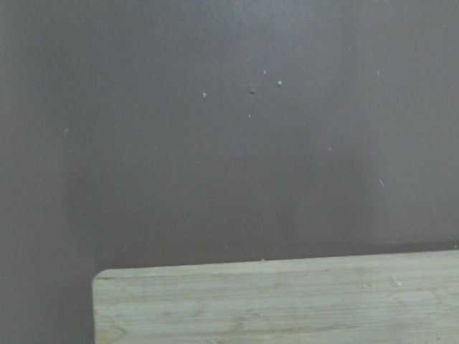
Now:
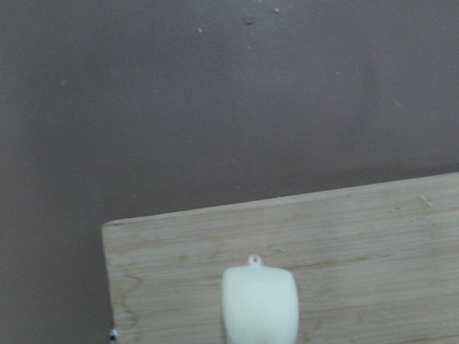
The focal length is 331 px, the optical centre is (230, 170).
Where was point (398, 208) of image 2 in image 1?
[370, 285]
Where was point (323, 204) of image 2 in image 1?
[302, 275]
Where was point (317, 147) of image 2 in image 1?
[302, 216]
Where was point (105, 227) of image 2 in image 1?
[95, 280]
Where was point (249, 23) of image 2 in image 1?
[251, 92]
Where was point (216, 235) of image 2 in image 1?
[201, 295]
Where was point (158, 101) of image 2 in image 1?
[158, 157]
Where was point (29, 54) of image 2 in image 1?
[34, 96]
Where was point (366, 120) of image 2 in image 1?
[350, 196]
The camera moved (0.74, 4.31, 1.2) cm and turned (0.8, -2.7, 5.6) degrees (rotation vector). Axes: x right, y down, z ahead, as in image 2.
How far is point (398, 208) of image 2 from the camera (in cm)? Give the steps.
Match in image 1: (370, 285)
Lens distortion: small
Without the rotation = (370, 285) rotated by (-0.8, 2.7, -5.6) degrees = (401, 277)
Disparity in y = 277 - 208 = 69 px
Pixels from centre = 277 - 170 = 107 px
Depth = (focal length * move down - pixels from centre * move ahead) / disparity = (331 * 4.31 - 107 * 1.2) / 69 = (1426.61 - 128.4) / 69 = 1298.21 / 69 = 18.8 cm
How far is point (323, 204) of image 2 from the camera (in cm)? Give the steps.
Match in image 1: (302, 275)
Lens distortion: small
Without the rotation = (302, 275) rotated by (-0.8, 2.7, -5.6) degrees = (329, 273)
Disparity in y = 273 - 204 = 69 px
Pixels from centre = 273 - 170 = 103 px
Depth = (focal length * move down - pixels from centre * move ahead) / disparity = (331 * 4.31 - 103 * 1.2) / 69 = (1426.61 - 123.6) / 69 = 1303.01 / 69 = 18.9 cm
